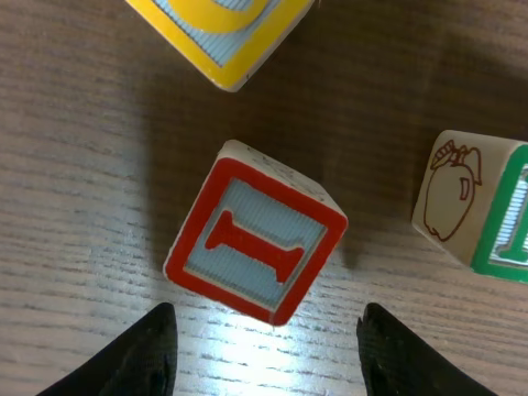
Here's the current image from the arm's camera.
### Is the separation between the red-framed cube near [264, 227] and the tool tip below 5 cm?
Yes

